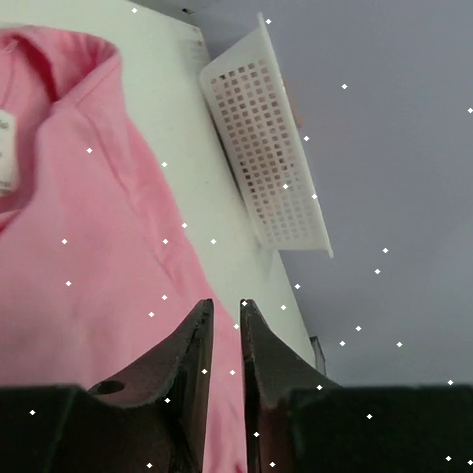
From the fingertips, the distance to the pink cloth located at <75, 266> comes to 8 cm.
